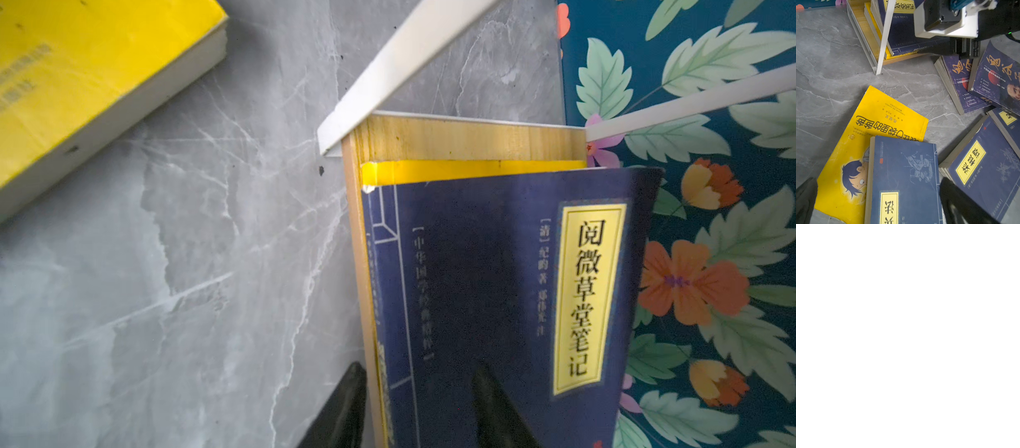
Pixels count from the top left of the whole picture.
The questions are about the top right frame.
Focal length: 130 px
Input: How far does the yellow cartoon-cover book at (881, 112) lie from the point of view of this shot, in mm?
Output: About 243mm from the camera.
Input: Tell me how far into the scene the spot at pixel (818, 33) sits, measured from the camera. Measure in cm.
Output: Looks like 27.4cm.
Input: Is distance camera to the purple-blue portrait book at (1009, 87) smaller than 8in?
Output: No
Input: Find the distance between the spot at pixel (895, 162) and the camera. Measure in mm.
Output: Looks like 203mm.
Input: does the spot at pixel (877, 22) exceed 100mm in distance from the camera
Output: Yes
